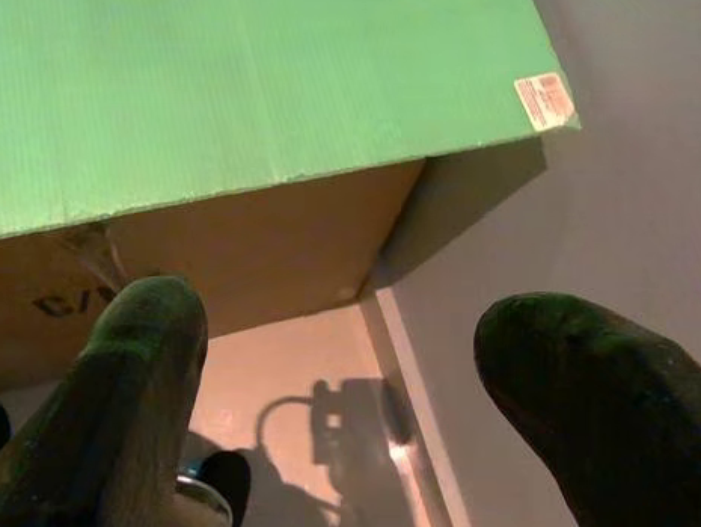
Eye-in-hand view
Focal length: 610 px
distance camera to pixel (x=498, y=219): 42cm.
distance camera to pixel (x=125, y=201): 23cm.
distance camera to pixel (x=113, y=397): 6cm.
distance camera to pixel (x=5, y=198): 23cm.
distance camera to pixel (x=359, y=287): 68cm.
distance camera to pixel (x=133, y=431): 6cm.
